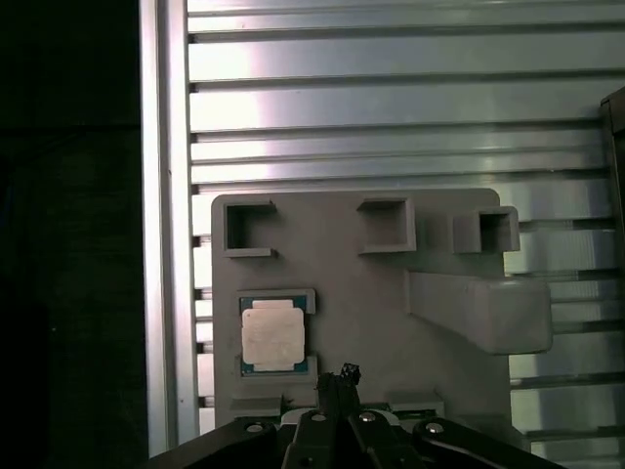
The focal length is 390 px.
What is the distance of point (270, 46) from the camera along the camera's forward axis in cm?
30.2

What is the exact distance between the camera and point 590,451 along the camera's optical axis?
291mm

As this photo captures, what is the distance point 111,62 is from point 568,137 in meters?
1.247

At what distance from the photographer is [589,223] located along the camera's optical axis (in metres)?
0.302

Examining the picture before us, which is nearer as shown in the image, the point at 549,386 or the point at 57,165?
the point at 549,386

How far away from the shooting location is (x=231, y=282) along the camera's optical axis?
0.286 metres

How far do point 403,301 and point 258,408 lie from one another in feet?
0.418

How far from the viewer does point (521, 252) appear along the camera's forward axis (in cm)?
29.8

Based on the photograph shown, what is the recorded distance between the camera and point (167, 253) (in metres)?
0.293

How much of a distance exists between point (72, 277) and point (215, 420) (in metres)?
1.048

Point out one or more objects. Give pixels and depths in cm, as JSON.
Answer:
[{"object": "cpu", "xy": [272, 334], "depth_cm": 26.9}, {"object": "grey fixture tray", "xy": [371, 225], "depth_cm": 28.8}, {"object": "tall sloped post", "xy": [479, 309], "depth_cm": 15.2}]

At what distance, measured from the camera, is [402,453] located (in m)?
0.093

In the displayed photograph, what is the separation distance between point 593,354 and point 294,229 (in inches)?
9.81

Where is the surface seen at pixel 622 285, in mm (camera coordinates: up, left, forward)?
(-36, -242, 297)

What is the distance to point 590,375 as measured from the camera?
29.4 cm

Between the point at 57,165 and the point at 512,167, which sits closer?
the point at 512,167

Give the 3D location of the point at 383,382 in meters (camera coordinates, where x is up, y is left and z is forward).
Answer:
(-0.105, -0.053, 0.284)

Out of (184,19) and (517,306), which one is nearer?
(517,306)
